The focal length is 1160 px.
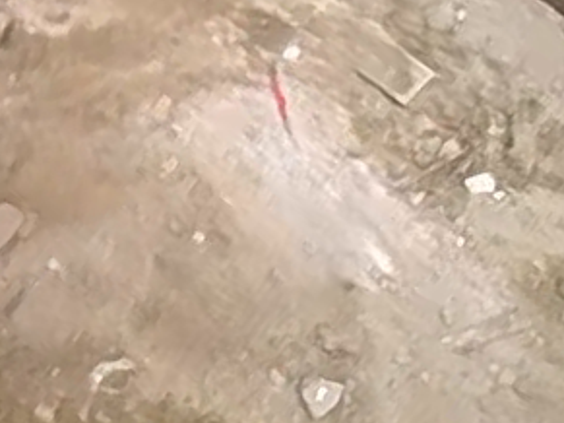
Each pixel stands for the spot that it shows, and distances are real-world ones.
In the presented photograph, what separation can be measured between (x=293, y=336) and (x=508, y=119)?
22.8cm

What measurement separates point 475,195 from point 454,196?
0.015m

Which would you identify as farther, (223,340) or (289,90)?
(289,90)

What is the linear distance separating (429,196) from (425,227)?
0.077ft

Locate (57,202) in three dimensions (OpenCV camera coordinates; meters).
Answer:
(-0.165, -0.007, 0.840)

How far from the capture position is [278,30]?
2.871 ft

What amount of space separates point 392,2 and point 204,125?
6.48 inches

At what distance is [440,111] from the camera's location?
0.874 m

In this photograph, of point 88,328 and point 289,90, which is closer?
point 88,328

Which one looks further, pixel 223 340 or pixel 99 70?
pixel 99 70

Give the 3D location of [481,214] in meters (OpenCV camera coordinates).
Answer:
(0.146, 0.003, 0.865)

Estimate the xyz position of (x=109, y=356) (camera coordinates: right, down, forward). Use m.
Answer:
(-0.119, 0.100, 0.788)

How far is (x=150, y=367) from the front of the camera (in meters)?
0.787

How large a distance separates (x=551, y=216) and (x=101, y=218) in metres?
0.324

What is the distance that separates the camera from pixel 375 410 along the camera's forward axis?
2.640 ft

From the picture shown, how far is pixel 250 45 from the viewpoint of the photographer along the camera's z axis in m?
0.874

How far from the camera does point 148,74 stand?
875mm

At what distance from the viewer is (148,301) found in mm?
799

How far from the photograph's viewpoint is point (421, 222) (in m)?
0.870

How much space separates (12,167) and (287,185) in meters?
0.204

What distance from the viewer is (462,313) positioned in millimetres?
850
